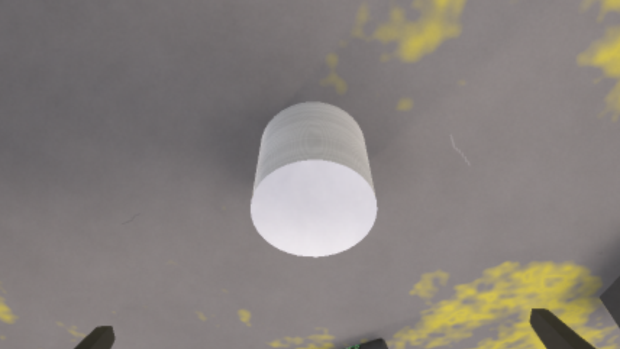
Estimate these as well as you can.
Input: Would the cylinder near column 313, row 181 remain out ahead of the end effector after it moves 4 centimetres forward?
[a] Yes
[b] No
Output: [b] No
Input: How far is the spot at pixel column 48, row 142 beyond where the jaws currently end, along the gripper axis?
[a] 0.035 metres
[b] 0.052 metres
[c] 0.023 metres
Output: [b] 0.052 metres
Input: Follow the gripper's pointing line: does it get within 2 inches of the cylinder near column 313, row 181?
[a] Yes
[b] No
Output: [a] Yes
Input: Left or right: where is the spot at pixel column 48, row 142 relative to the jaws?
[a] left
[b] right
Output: [a] left
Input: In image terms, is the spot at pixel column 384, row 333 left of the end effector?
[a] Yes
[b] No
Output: [b] No
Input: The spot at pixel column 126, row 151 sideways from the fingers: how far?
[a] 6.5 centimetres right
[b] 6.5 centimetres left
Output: [b] 6.5 centimetres left
